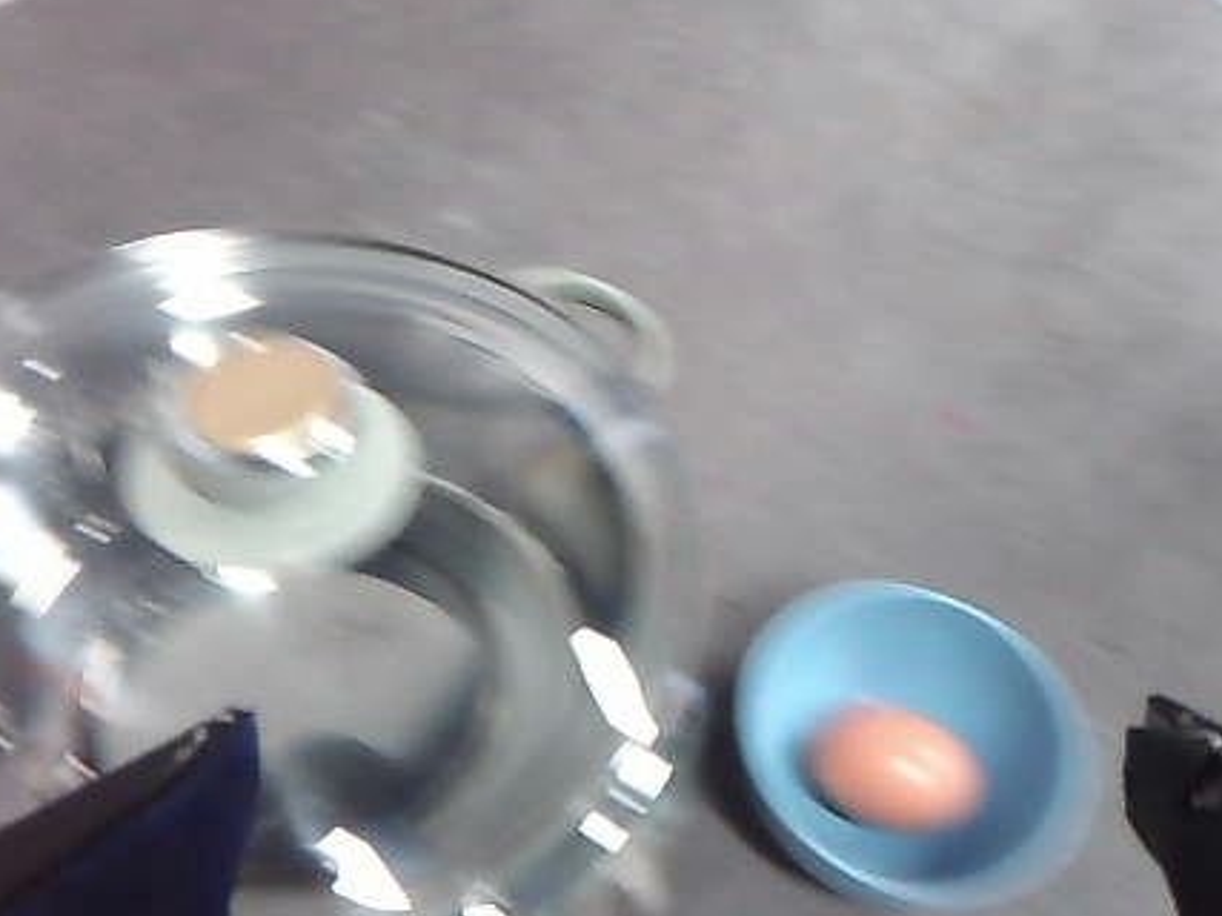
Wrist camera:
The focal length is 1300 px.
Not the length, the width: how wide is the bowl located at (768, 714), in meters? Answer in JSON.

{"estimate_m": 0.130}

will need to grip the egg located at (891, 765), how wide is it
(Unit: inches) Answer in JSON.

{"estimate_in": 1.7}

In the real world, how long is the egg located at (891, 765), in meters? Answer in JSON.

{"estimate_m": 0.065}

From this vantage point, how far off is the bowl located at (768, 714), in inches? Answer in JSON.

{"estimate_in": 18.8}

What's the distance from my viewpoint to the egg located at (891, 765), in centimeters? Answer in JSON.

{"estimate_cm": 47.5}

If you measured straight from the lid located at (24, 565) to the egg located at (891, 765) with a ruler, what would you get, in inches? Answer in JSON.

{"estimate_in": 11.5}

